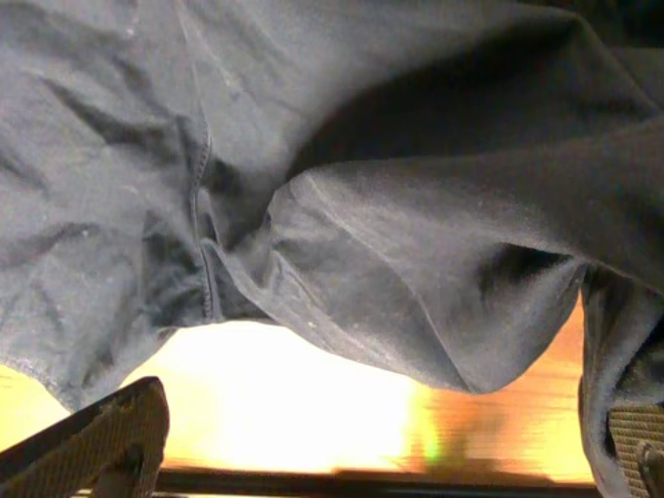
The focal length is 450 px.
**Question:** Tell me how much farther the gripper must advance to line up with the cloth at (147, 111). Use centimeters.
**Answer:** Roughly 15.7 cm

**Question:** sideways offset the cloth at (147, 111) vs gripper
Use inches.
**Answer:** Left 4.7 in

